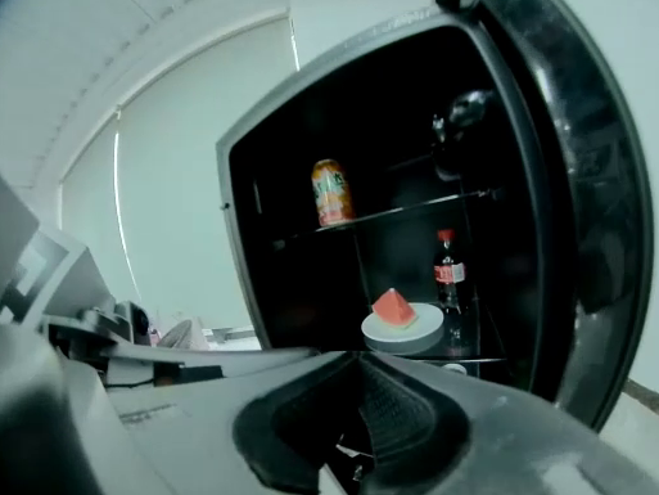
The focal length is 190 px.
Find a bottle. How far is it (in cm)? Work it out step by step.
Location: (450, 268)
Edge pixels: (434, 273), (466, 269)
Apparent size = √((466 - 434)² + (273 - 269)²) = 32 px
Real size ≈ 5.6 cm
Depth = focal length × real size / apparent size = 190 × 5.6 / 32 = 33.2 cm
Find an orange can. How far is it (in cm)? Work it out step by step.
Location: (333, 194)
Edge pixels: (315, 194), (348, 188)
Apparent size = √((348 - 315)² + (194 - 188)²) = 34 px
Real size ≈ 5.4 cm
Depth = focal length × real size / apparent size = 190 × 5.4 / 34 = 30.2 cm
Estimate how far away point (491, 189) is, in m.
0.173
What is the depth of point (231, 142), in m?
0.217
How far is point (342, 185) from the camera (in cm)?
30.1
